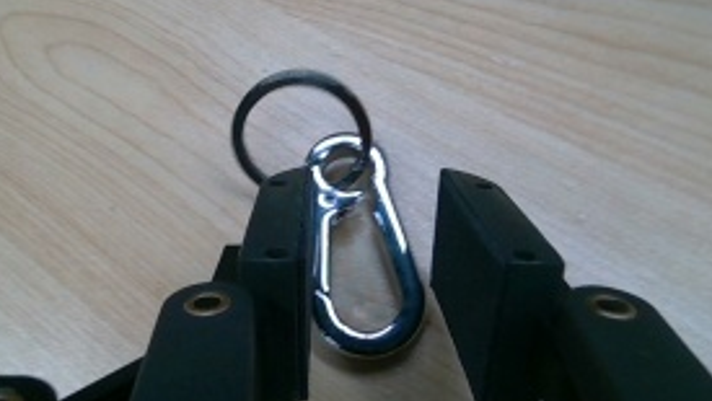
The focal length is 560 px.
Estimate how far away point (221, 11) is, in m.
0.159
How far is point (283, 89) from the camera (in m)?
0.143
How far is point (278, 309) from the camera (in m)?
0.076
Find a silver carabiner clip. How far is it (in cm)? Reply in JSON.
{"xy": [379, 342], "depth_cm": 10.7}
